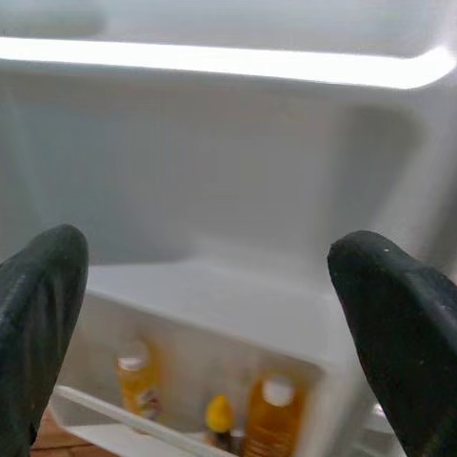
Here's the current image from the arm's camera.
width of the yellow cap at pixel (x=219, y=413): 3 cm
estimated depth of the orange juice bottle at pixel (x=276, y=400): 41 cm
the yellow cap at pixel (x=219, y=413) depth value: 46 cm
